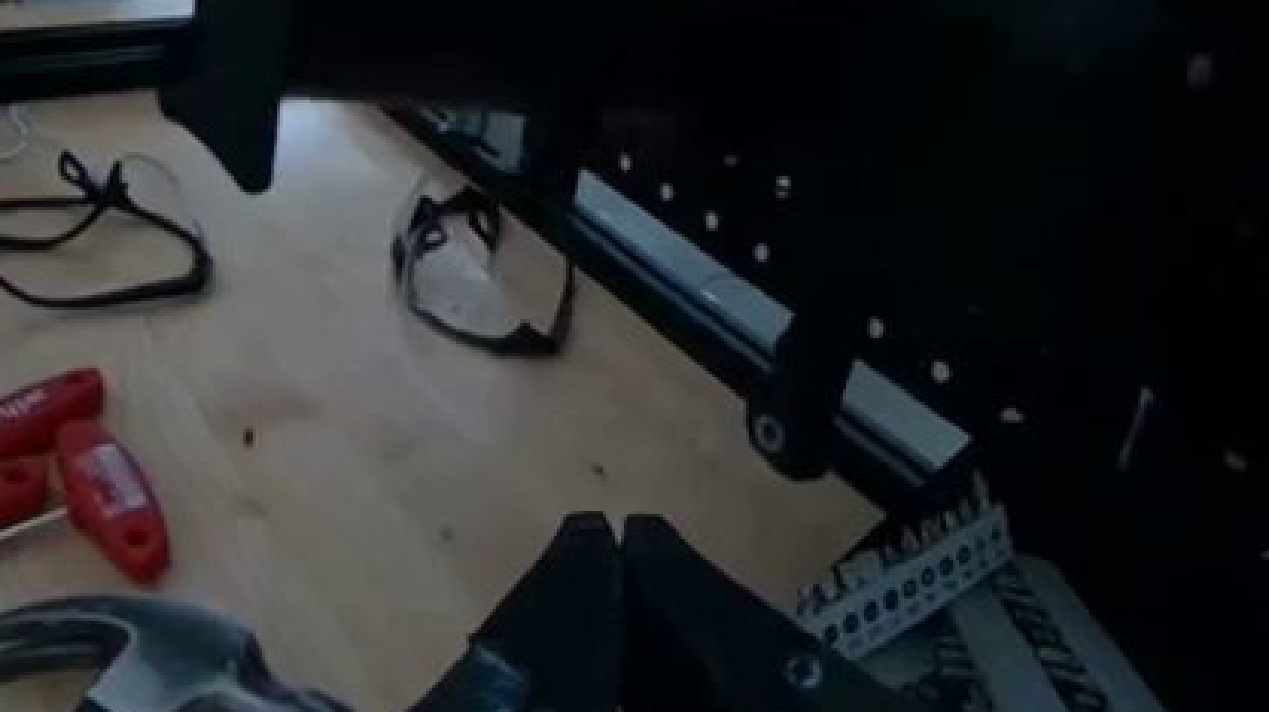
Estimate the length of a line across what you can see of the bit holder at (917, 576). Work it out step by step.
Physical span: about 2.7 cm
Opposite edges: (879, 530), (933, 615)
Span in the image = sqrt((933 - 879)^2 + (615 - 530)^2) = 101 px
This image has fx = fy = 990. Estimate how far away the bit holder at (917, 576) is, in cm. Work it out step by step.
Depth = focal length * physical span / span in the image = 990 * 2.7 / 101 = 26.5 cm
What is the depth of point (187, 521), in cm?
34.7
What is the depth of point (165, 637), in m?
0.281
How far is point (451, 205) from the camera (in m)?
0.556
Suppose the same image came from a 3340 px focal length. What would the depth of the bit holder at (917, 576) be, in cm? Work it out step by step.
Depth = focal length * physical span / span in the image = 3340 * 2.7 / 101 = 89.3 cm
